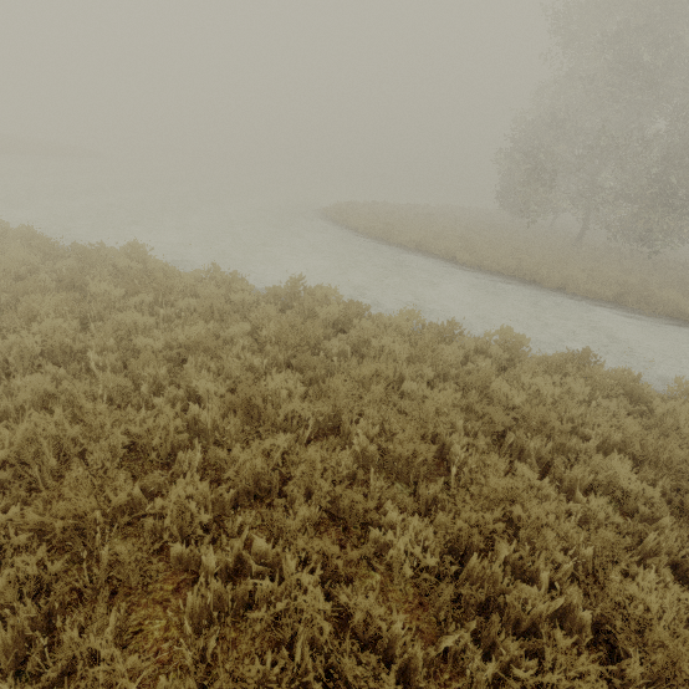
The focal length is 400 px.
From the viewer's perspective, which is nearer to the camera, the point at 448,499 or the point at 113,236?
the point at 448,499

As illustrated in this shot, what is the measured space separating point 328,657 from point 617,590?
250cm

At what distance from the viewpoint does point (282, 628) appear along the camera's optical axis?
2.90 m

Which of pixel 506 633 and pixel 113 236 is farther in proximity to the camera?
pixel 113 236

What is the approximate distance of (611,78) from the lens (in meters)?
19.8

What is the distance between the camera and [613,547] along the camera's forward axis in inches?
145

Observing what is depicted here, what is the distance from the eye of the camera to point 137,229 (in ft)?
48.9

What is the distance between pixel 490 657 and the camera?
2.95 meters

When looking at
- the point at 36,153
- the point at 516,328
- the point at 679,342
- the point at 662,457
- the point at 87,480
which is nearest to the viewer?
the point at 87,480

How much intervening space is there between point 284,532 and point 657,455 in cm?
469

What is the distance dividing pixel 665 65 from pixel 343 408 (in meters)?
23.3

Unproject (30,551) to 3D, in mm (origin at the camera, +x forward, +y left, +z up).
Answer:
(2769, 2269, -1494)

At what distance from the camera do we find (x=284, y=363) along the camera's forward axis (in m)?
6.27

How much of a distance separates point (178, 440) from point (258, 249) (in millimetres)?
11493

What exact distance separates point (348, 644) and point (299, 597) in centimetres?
44

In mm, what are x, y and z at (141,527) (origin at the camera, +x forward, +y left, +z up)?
(3418, 1792, -1612)

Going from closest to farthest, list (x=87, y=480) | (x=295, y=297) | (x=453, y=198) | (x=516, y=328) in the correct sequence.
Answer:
1. (x=87, y=480)
2. (x=295, y=297)
3. (x=516, y=328)
4. (x=453, y=198)

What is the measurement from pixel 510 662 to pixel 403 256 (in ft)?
49.0

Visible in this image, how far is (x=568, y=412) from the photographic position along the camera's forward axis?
5992 millimetres

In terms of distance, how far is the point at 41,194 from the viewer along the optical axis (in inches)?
733

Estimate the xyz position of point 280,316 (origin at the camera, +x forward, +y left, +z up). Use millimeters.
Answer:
(7446, 1217, 529)

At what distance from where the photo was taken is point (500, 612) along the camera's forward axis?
10.9 ft

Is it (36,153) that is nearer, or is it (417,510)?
(417,510)
